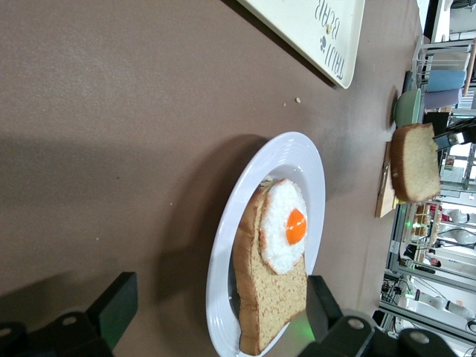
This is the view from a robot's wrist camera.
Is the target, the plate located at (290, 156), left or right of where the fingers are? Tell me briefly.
I'm going with right.
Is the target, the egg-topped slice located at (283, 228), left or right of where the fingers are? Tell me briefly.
I'm going with right.
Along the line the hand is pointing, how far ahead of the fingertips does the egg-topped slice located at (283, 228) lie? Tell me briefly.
10.3 centimetres or so.
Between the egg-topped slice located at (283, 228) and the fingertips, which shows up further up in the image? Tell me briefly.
In the image, the egg-topped slice located at (283, 228) appears further up.
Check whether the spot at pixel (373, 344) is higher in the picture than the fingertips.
No.
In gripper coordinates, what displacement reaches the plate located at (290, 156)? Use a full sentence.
It's 5.7 centimetres right, 7.6 centimetres up and 11.4 centimetres forward in the gripper's frame.
